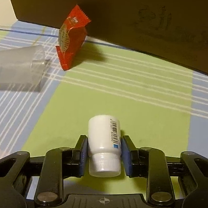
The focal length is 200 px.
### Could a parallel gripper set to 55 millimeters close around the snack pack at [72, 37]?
yes

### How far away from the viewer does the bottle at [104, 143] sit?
129 millimeters

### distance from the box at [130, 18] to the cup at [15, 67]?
143 millimeters

